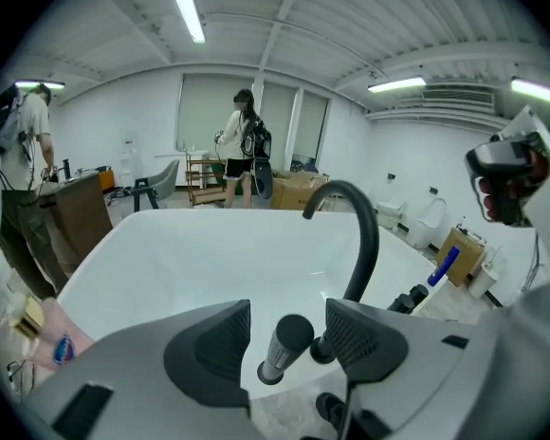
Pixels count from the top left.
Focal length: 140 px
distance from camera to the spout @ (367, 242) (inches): 5.9
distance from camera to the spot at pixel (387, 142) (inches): 114.9
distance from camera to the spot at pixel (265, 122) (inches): 124.0
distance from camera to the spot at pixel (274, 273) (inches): 22.9
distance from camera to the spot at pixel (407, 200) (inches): 98.0
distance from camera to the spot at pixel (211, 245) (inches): 23.2
